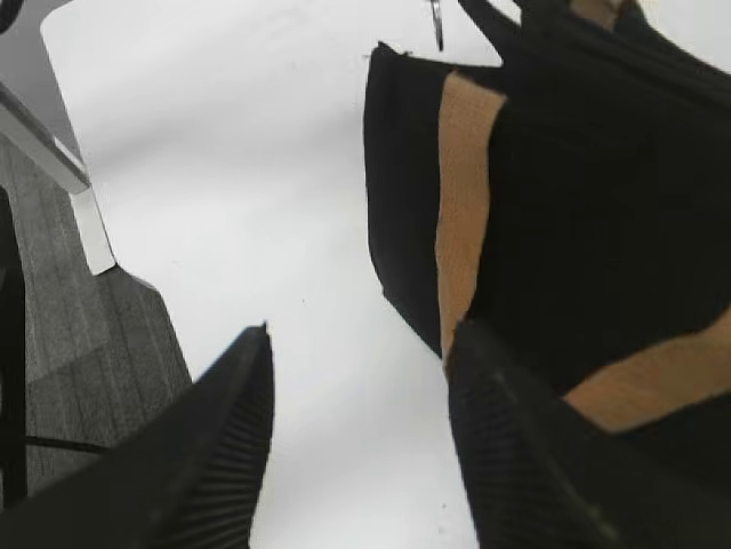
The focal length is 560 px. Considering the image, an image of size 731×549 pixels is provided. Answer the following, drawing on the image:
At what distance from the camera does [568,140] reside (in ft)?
0.717

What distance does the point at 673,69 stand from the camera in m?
0.205

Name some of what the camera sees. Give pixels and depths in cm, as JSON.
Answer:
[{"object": "bag", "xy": [595, 182], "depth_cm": 21.7}]

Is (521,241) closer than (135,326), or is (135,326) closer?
(521,241)

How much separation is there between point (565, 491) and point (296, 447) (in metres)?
0.304

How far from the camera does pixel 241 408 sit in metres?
0.093

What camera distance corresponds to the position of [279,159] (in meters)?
0.471

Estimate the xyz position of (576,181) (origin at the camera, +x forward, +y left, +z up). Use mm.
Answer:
(221, -82, 28)

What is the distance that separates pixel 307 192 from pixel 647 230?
0.937ft

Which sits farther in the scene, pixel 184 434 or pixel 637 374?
pixel 637 374

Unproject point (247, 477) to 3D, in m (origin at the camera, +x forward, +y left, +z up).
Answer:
(0.098, 0.021, -0.039)

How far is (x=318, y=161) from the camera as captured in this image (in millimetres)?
460

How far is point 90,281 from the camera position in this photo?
1357mm

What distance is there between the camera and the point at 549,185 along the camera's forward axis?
0.752ft

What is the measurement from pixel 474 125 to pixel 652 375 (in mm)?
120

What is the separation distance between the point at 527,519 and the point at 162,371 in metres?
1.228

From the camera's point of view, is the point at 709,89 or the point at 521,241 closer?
the point at 709,89

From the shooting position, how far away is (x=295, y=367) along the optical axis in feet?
1.228
